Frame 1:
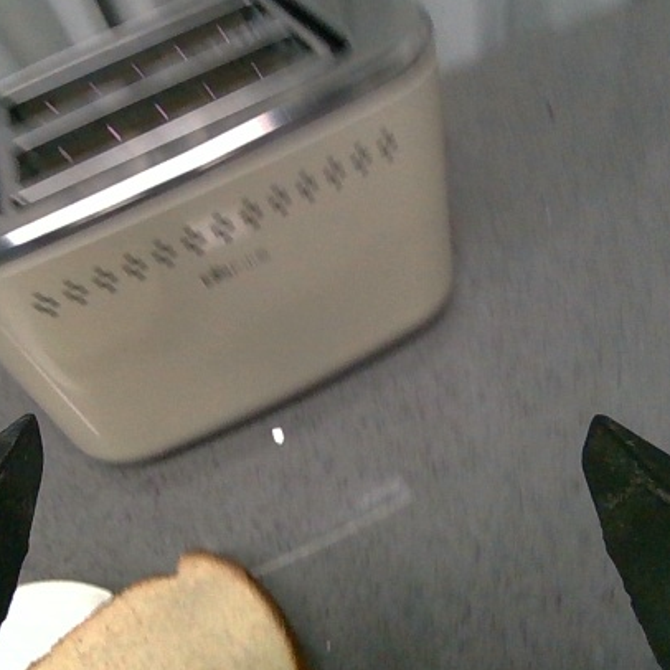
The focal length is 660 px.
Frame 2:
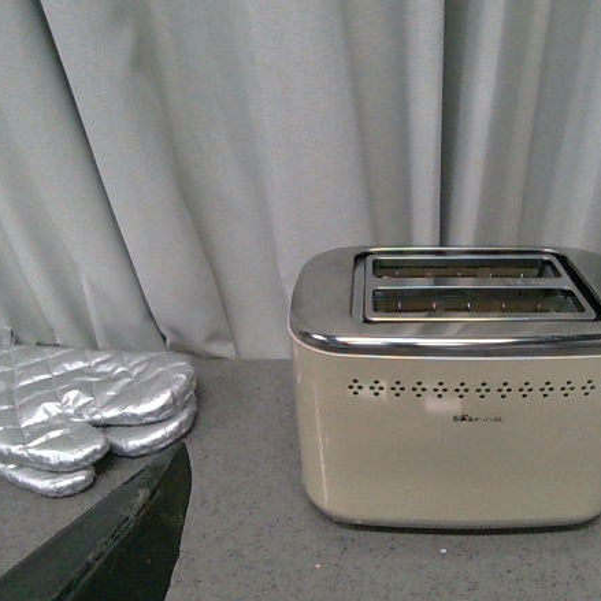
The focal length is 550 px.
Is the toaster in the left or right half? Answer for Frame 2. Right.
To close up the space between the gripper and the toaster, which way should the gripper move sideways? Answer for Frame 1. Left.
